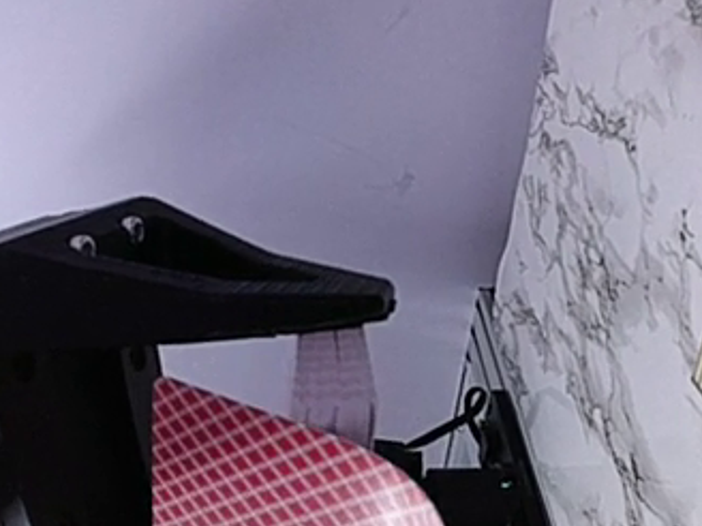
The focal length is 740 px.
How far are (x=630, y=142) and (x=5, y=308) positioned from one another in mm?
305

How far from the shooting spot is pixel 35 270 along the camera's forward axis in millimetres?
133

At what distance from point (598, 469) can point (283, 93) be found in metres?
0.359

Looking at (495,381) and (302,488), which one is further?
(495,381)

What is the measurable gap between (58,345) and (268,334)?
1.65 inches

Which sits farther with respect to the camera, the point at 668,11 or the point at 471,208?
the point at 471,208

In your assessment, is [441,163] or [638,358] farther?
[441,163]

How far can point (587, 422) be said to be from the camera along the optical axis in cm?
38.2

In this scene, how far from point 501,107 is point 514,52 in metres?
0.047

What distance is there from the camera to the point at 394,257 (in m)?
0.644

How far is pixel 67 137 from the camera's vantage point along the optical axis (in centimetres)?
57.4

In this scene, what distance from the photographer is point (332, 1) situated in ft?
1.703

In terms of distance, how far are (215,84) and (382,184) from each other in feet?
0.520

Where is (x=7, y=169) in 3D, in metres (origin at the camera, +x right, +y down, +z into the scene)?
(-0.297, -0.079, 0.588)

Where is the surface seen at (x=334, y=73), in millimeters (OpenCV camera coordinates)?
(-13, -144, 550)

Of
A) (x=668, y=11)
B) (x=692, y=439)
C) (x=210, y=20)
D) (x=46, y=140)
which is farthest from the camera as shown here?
(x=46, y=140)

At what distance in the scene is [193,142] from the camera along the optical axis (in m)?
0.580

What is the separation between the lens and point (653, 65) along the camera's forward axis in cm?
31.9

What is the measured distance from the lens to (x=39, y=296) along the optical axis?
0.134 m

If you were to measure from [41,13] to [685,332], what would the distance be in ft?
1.625

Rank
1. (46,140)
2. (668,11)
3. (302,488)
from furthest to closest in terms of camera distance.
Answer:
(46,140), (668,11), (302,488)

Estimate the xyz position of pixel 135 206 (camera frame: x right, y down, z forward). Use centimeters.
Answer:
(-5.3, -1.4, 17.6)

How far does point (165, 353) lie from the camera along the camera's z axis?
2.269 ft
